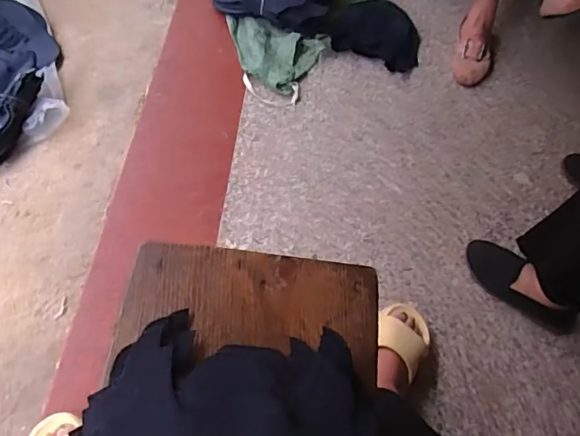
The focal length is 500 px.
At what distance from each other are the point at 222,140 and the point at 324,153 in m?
0.224

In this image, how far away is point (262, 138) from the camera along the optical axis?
3.602 ft

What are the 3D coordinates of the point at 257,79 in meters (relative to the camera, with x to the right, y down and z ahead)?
(-0.076, -0.321, 1.179)

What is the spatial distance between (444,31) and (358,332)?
1142mm

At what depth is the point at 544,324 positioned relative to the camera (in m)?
0.913

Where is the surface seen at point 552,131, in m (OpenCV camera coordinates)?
(0.621, -0.205, 1.214)

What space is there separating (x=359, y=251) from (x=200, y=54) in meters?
0.605

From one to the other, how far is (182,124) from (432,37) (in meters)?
0.705

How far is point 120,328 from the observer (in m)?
0.440

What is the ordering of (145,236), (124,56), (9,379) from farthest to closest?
(124,56)
(145,236)
(9,379)

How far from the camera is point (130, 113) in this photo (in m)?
1.109

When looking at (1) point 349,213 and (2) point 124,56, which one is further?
(2) point 124,56

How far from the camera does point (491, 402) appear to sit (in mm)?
849

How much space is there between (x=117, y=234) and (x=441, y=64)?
888 mm

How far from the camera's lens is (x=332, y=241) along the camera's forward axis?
3.222ft

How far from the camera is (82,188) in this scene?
100.7 centimetres

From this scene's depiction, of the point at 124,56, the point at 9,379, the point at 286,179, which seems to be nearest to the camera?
the point at 9,379

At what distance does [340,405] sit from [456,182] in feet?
2.650

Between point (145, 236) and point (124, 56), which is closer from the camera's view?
point (145, 236)

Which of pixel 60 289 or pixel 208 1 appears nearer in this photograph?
pixel 60 289

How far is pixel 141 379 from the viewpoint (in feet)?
1.272

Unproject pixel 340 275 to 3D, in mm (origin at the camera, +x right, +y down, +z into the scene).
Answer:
(48, 55, 483)

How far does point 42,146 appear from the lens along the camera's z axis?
1.066 m
